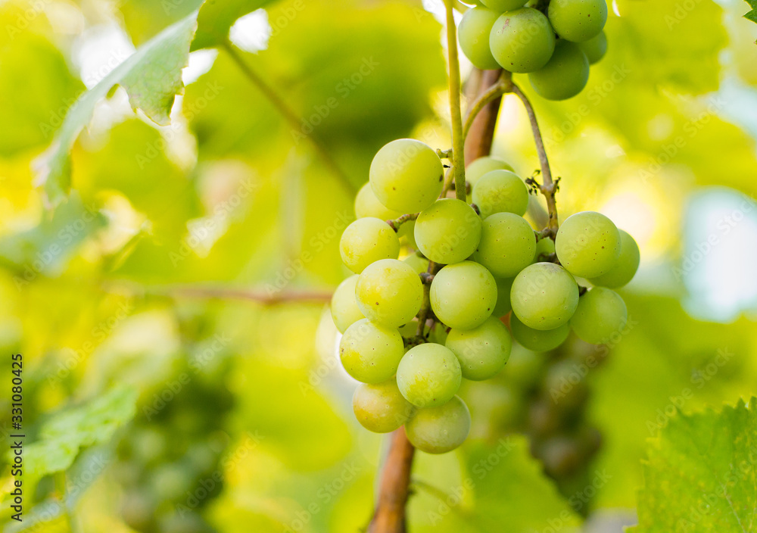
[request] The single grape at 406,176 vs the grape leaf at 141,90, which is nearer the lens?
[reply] The single grape
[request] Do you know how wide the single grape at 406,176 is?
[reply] 0.016 meters
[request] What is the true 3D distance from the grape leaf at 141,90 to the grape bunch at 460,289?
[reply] 0.093 meters
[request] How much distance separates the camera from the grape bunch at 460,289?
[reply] 0.169 meters
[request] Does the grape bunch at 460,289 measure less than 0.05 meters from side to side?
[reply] No
